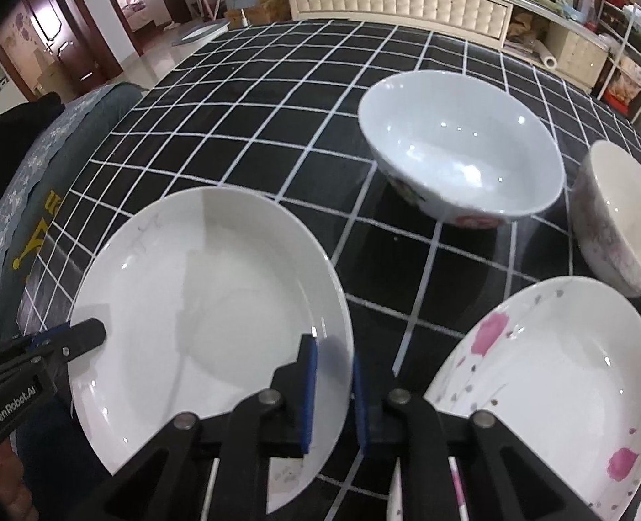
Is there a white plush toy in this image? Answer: No.
How far are the white bowl seen at (462, 148) and point (505, 363) from each other? Answer: I'd say 128 mm.
What's the 3D distance point (312, 323) to point (143, 411)? Answer: 119 mm
